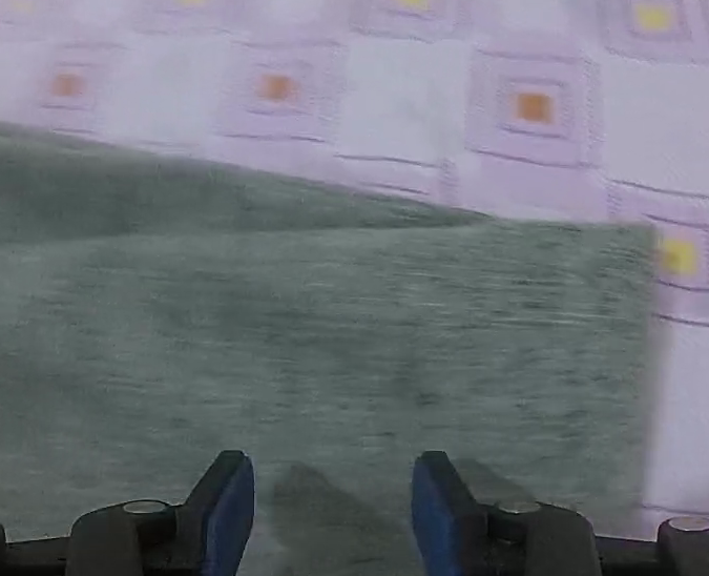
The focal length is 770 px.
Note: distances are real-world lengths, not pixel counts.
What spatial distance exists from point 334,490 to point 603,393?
7.1cm

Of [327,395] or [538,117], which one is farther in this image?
[538,117]

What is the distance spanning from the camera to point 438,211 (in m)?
0.218

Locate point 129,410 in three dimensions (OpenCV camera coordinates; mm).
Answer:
(-55, 30, 189)

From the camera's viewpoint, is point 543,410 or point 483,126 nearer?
point 543,410

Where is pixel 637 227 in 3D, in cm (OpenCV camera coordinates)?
(7.8, -1.7, 20.8)

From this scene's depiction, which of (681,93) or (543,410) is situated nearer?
(543,410)

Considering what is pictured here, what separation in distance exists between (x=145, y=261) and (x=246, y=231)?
0.030 meters

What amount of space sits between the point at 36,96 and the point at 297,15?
0.334ft

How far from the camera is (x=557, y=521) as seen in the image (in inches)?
3.70

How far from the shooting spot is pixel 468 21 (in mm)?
256

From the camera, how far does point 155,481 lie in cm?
17.5

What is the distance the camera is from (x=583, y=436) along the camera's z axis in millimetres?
185

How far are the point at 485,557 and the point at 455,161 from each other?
0.510 ft

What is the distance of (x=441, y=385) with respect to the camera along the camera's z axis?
191 millimetres

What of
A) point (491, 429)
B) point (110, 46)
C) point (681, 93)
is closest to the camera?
point (491, 429)

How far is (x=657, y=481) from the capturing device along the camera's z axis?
0.180m

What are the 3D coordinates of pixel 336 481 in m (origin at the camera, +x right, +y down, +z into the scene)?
(-0.004, 0.042, 0.170)

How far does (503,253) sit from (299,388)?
6.4 centimetres

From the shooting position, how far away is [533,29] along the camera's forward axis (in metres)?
0.251

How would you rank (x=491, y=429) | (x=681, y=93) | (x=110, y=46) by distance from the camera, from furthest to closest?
(x=110, y=46)
(x=681, y=93)
(x=491, y=429)

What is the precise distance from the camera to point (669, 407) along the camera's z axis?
0.189 meters

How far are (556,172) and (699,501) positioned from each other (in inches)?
4.01
